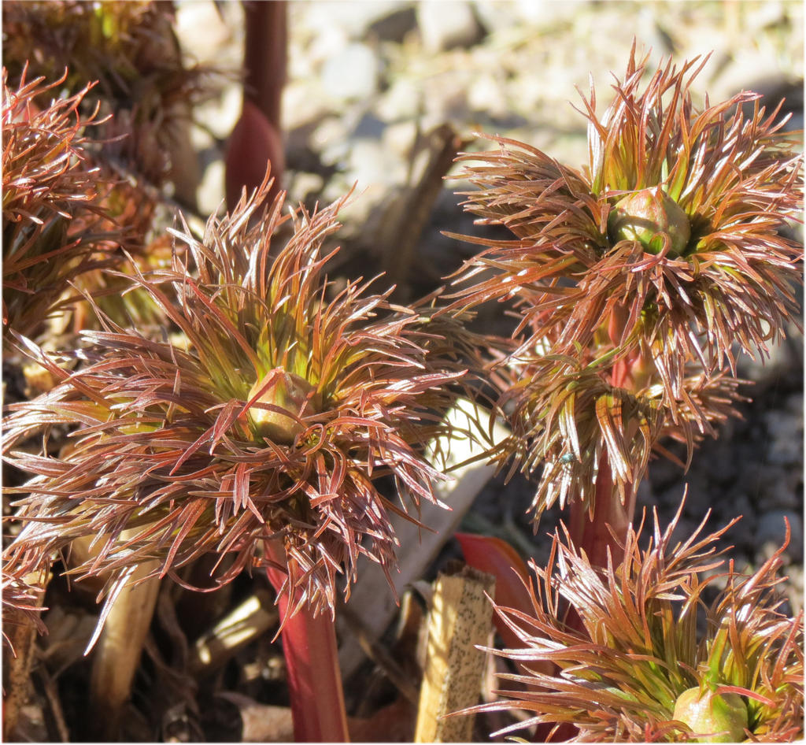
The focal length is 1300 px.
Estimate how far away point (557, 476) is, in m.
0.22
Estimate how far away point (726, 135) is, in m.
0.23
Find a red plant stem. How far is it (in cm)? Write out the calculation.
Location: (603, 519)
Opposite edges: (596, 566), (606, 453)
Size in the image = √((606 − 596)² + (566 − 453)²) = 113 px
Real size ≈ 2.1 cm
Depth = focal length × real size ÷ size in the image = 1300 × 2.1 ÷ 113 = 24.2 cm
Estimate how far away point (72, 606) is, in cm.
29.5
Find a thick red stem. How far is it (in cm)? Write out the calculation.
Location: (311, 669)
Opposite edges: (272, 541), (329, 741)
Size in the image = √((329 − 272)² + (741 − 541)²) = 208 px
Real size ≈ 3.8 cm
Depth = focal length × real size ÷ size in the image = 1300 × 3.8 ÷ 208 = 23.8 cm
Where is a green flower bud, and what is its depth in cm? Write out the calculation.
Location: (650, 221)
Opposite edges: (611, 209), (690, 233)
Size in the image = √((690 − 611)² + (233 − 209)²) = 83 px
Real size ≈ 1.4 cm
Depth = focal length × real size ÷ size in the image = 1300 × 1.4 ÷ 83 = 21.9 cm
